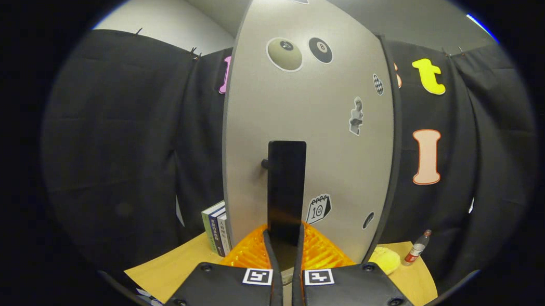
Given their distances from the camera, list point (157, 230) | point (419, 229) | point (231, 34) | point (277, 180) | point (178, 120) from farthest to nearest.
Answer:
1. point (231, 34)
2. point (178, 120)
3. point (157, 230)
4. point (419, 229)
5. point (277, 180)

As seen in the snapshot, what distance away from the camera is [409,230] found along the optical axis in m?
0.53

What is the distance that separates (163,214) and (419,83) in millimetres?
1569

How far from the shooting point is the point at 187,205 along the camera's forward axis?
90.4cm

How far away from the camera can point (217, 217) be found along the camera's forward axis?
54.0 centimetres

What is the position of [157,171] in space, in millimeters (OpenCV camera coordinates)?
(-670, 118, 823)

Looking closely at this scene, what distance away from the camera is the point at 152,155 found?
0.81 meters

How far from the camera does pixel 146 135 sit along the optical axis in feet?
2.58

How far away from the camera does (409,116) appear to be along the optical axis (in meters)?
0.54

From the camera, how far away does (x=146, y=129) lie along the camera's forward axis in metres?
0.79

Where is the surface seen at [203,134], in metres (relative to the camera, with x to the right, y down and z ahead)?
(-0.387, -0.120, 0.898)

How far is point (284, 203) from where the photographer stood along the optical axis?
12.5 centimetres

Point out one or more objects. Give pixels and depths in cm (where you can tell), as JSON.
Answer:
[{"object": "grey shoe cabinet door", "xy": [312, 118]}, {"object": "small plastic bottle", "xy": [416, 248], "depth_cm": 35.4}, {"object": "wooden tabletop", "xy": [182, 269]}]

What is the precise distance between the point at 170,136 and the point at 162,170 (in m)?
0.23

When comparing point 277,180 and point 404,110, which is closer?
point 277,180

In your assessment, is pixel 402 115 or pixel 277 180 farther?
pixel 402 115

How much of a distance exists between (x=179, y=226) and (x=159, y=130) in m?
0.69

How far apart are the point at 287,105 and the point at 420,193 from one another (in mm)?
771
